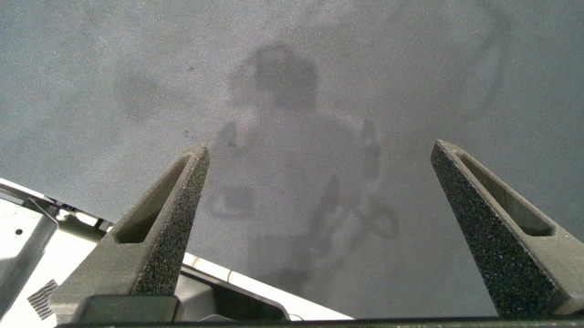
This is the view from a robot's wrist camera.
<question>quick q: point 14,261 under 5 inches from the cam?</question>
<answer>no</answer>
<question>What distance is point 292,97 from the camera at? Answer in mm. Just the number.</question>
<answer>215</answer>
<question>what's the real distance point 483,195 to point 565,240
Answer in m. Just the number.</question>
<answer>0.021</answer>
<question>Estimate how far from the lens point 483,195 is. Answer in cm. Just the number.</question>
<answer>9.0</answer>
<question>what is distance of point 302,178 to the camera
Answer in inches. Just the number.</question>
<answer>9.3</answer>
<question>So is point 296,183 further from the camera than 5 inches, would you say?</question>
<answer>yes</answer>
